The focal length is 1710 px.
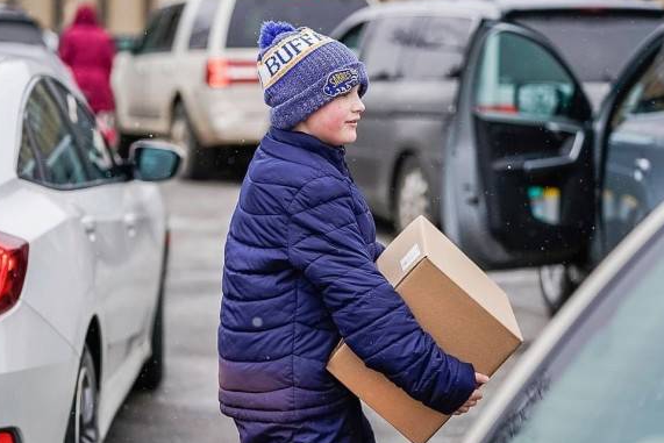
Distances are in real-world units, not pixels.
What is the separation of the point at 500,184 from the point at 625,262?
5632 mm

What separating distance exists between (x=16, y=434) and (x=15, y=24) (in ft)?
27.7

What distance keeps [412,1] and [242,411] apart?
28.6ft

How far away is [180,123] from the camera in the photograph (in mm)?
18020

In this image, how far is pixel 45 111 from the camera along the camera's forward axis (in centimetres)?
576

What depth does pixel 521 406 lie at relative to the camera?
2.70 m

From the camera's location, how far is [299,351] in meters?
3.65

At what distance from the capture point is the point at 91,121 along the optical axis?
6.63 meters

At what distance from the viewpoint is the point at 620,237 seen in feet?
26.2

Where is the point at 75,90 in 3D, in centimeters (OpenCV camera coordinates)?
(-101, -52, 674)

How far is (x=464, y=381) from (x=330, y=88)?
2.30 ft

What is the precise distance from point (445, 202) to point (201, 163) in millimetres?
9287

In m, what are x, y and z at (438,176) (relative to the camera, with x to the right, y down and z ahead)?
(0.67, -0.28, 10.65)

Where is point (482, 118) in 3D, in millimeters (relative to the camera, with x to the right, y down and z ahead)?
(772, -533, 8818)

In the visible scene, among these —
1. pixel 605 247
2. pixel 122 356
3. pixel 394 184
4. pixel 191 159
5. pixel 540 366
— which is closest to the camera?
pixel 540 366

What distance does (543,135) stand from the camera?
8492 mm

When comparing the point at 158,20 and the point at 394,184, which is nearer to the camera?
the point at 394,184

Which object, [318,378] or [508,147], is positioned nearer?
[318,378]

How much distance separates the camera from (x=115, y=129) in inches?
819

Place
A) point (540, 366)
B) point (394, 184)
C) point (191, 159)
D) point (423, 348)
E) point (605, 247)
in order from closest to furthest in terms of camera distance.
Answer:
1. point (540, 366)
2. point (423, 348)
3. point (605, 247)
4. point (394, 184)
5. point (191, 159)

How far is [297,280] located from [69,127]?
8.62 ft

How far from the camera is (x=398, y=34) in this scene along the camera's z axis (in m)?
12.0

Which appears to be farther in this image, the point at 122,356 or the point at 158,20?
the point at 158,20
